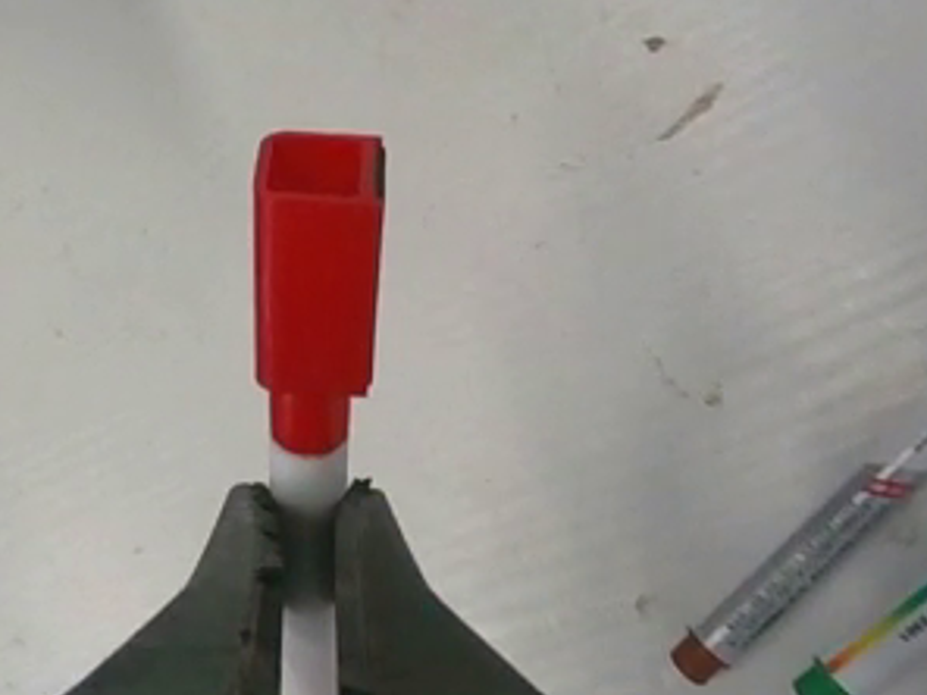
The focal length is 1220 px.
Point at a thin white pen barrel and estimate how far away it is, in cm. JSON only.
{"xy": [305, 483], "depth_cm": 13.3}
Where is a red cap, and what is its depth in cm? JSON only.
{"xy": [317, 186], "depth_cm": 11.7}
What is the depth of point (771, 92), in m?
0.234
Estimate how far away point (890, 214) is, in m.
0.224
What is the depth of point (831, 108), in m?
0.229
